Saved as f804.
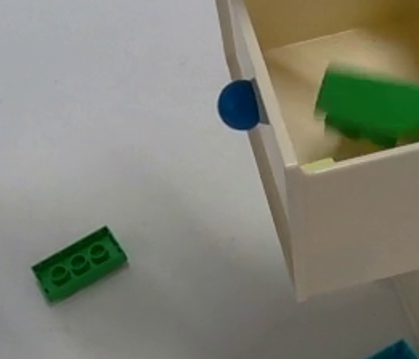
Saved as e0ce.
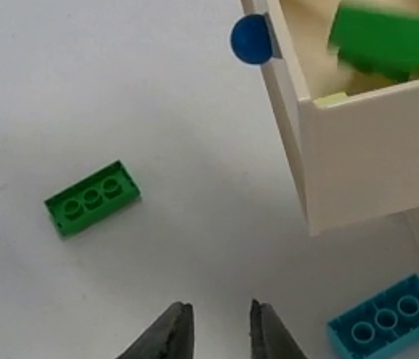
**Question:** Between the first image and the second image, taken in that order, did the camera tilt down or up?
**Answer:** down

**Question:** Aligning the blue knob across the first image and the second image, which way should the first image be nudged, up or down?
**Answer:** up

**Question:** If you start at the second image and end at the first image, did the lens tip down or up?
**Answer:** up

